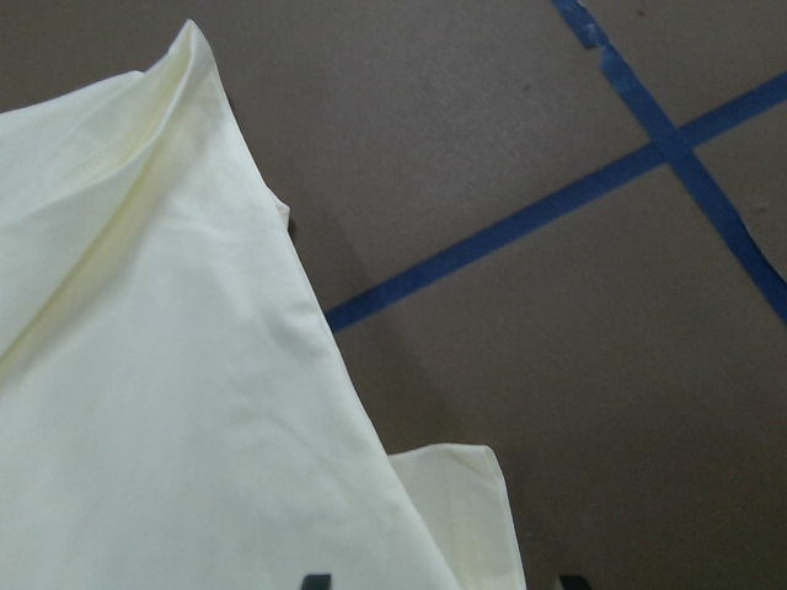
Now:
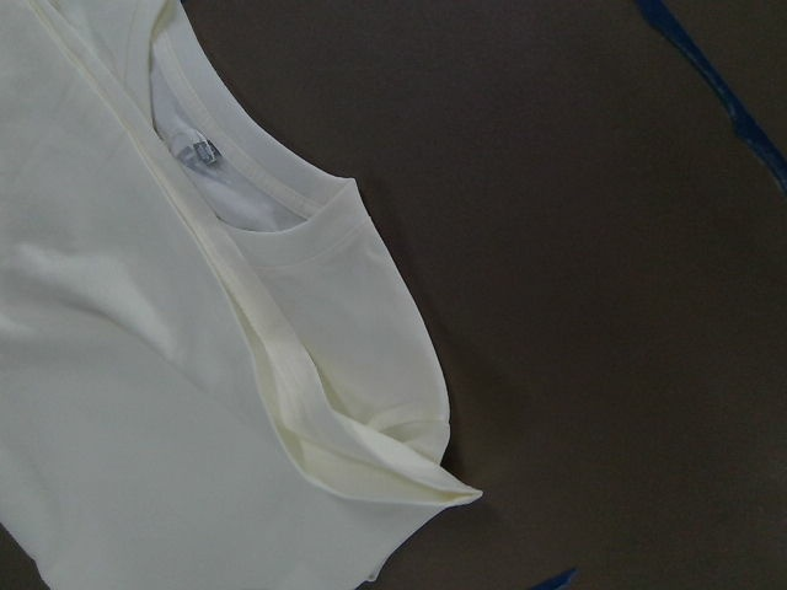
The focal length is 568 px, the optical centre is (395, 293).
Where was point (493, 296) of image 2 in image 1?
out of view
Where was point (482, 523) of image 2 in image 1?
out of view
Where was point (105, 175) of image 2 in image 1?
out of view
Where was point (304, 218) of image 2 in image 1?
out of view
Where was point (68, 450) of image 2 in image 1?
out of view
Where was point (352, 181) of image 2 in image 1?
out of view
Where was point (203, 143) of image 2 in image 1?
out of view
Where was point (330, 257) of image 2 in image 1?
out of view
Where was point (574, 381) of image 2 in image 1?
out of view
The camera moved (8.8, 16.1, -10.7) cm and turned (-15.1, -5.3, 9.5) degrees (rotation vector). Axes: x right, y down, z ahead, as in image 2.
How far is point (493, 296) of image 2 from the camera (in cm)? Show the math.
In image 1: out of view, so can't triangulate
Estimated depth ≈ 29.2 cm
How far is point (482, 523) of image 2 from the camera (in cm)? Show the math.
In image 1: out of view, so can't triangulate
Estimated depth ≈ 29.8 cm
